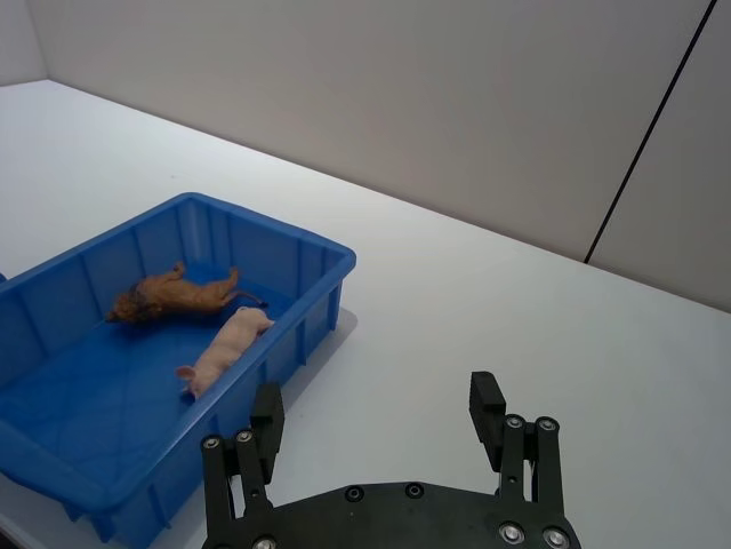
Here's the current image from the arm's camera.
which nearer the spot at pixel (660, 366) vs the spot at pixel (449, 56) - The spot at pixel (660, 366)
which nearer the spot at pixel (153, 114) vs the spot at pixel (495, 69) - The spot at pixel (495, 69)
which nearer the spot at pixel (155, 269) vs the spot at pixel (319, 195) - The spot at pixel (155, 269)
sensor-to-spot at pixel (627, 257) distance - 20.1 inches
